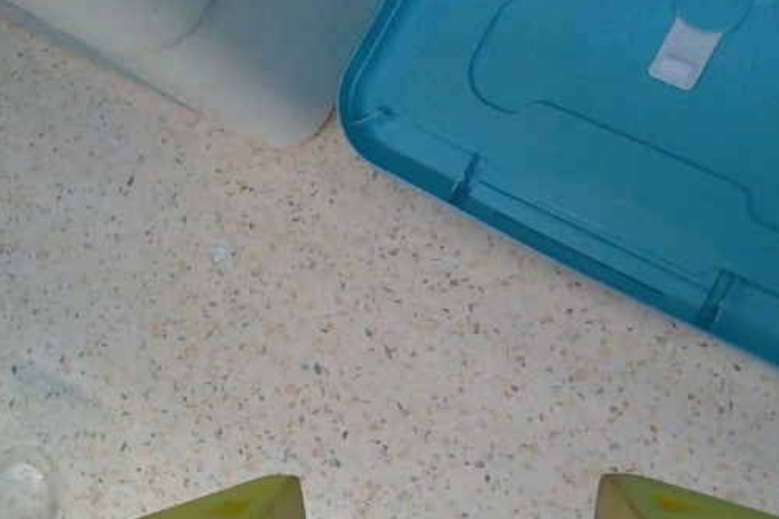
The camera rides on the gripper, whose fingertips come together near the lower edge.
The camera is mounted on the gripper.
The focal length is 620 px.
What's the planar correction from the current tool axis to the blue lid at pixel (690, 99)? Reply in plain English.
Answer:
Aligning the claw with the blue lid at pixel (690, 99) in gripper coordinates takes 96 mm to the right and 29 mm up.
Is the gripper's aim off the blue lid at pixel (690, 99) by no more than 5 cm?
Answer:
No.
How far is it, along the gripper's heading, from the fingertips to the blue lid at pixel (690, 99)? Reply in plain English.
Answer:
The along-axis distance from the fingertips to the blue lid at pixel (690, 99) works out to 177 mm.
